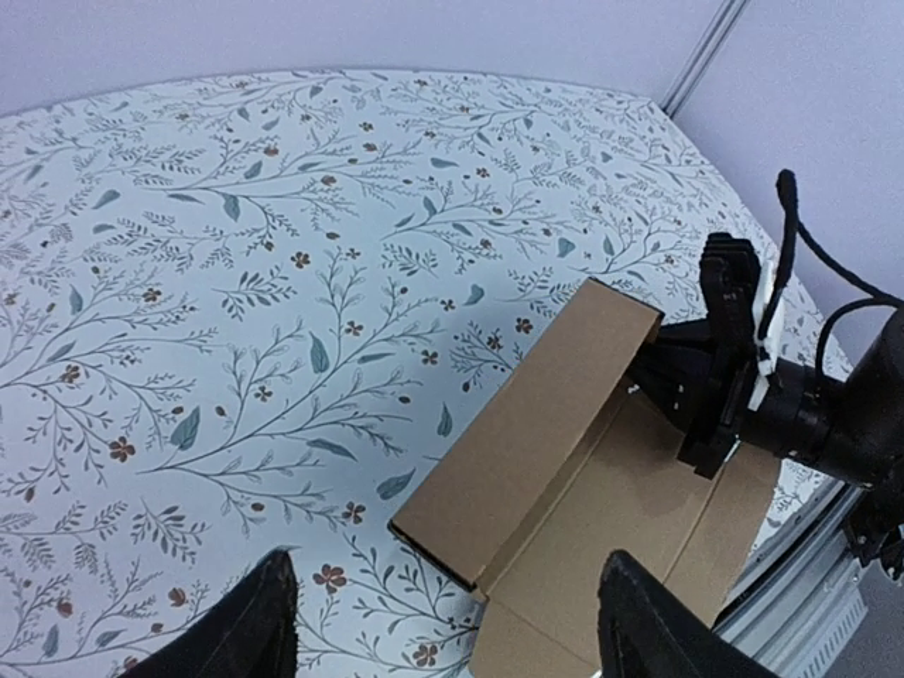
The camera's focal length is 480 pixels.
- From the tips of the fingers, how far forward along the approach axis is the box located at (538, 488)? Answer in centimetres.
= 10
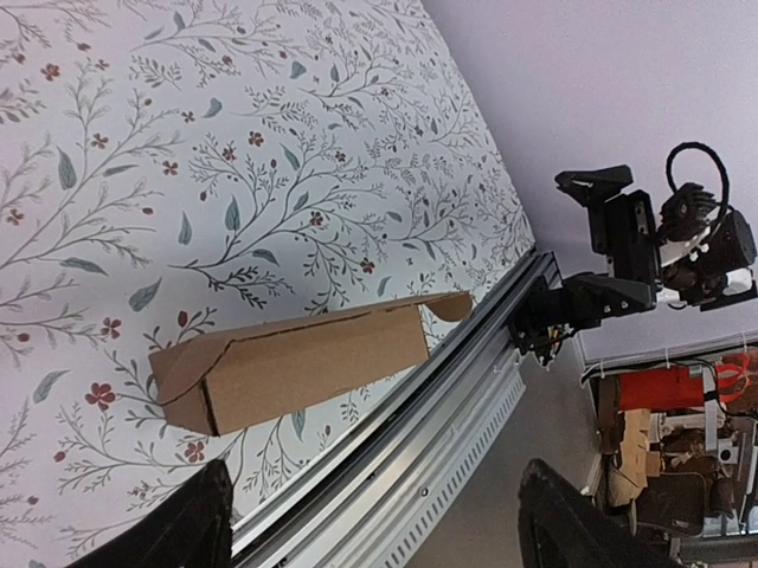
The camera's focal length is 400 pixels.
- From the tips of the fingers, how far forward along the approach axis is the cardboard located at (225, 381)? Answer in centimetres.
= 9
